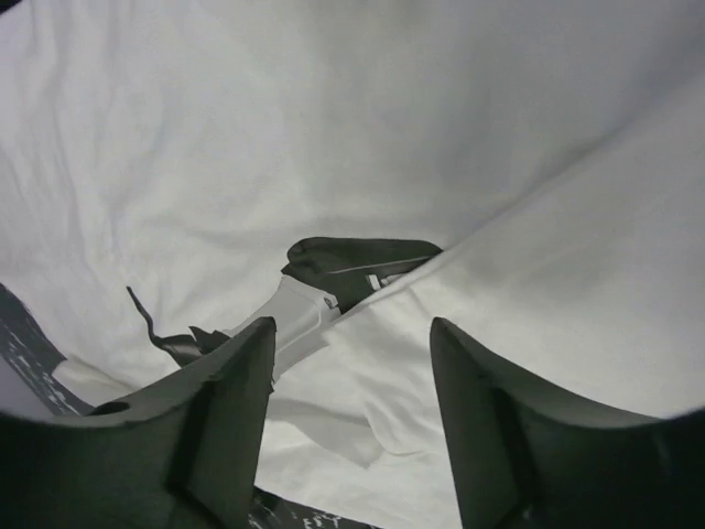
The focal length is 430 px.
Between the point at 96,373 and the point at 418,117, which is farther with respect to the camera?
the point at 96,373

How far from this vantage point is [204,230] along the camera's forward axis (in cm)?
22.4

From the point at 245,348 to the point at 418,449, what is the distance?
0.535 ft

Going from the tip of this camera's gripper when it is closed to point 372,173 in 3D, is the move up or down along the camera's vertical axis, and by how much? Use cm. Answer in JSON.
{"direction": "up", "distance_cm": 5.4}

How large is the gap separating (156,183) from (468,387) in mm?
190

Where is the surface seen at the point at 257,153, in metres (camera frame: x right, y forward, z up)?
(-0.041, 0.178, 0.048)

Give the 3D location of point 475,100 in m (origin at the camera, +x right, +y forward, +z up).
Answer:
(0.035, 0.128, 0.050)

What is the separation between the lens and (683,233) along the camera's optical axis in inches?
4.78

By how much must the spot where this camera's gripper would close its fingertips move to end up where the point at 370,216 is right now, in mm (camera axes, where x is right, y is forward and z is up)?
(7, 20, 40)

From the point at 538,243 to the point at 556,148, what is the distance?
0.032 m

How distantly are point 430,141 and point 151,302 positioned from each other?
23.5 centimetres

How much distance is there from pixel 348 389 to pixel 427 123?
0.154 meters

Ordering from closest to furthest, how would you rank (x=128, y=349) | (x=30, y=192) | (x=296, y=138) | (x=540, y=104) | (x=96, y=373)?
(x=540, y=104) → (x=296, y=138) → (x=30, y=192) → (x=128, y=349) → (x=96, y=373)

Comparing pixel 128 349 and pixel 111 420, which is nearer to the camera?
pixel 111 420

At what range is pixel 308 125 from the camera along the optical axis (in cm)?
15.9

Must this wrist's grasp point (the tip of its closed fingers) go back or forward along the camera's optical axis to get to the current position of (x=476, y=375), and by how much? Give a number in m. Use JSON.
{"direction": "back", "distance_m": 0.056}

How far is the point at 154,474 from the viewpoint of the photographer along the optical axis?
60 millimetres

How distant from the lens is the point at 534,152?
12.8 centimetres

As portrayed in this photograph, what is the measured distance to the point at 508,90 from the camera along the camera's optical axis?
0.122 m

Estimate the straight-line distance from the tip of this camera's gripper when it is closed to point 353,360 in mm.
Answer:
79

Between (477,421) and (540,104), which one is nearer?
(477,421)

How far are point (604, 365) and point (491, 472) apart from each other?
3.90 inches

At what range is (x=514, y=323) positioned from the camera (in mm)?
166

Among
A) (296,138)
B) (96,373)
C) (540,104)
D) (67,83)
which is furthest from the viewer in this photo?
(96,373)

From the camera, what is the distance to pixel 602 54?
108 millimetres

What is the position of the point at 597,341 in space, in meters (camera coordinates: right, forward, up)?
(0.086, 0.153, -0.026)

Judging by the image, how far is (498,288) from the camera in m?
0.160
